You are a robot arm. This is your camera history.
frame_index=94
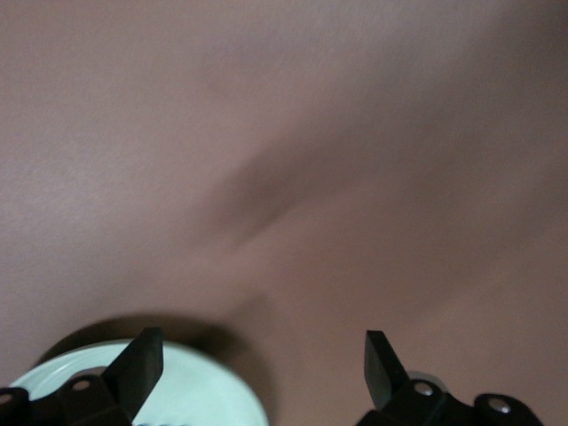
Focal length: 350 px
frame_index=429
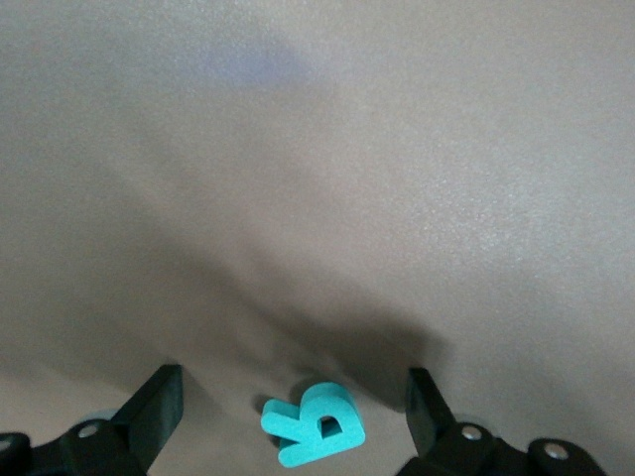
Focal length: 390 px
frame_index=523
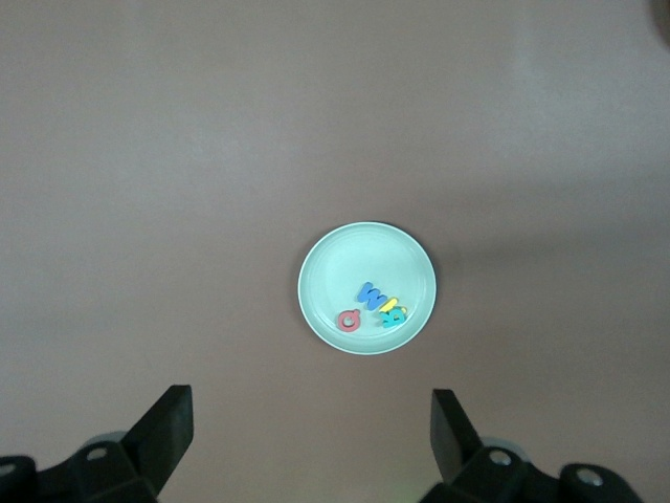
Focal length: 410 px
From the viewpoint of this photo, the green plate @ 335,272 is 60.6 cm away.
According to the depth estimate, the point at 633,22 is 53.8 cm from the camera.
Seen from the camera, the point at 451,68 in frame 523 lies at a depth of 55.1 cm.
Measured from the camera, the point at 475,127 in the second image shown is 12.1 cm away.
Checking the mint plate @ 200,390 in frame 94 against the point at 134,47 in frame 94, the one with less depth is the point at 134,47 in frame 94.
